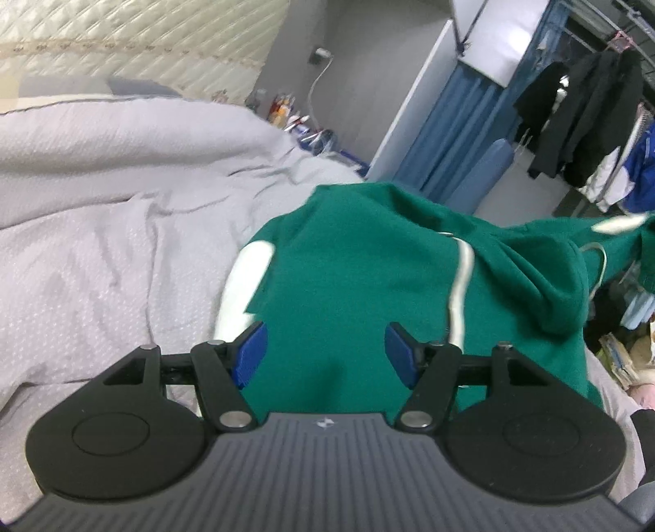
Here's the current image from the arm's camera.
[INFO] nearer item, the quilted headboard at (143, 45) vs the grey bedspread at (102, 229): the grey bedspread
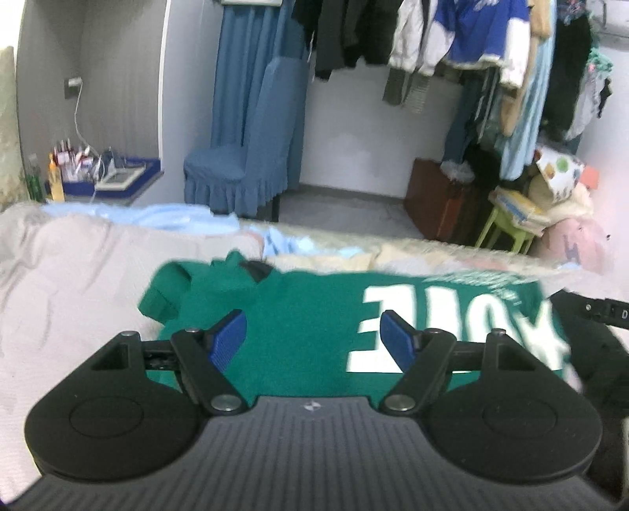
[INFO] nearer item, the green stool at (507, 228) vs the point at (389, 442): the point at (389, 442)
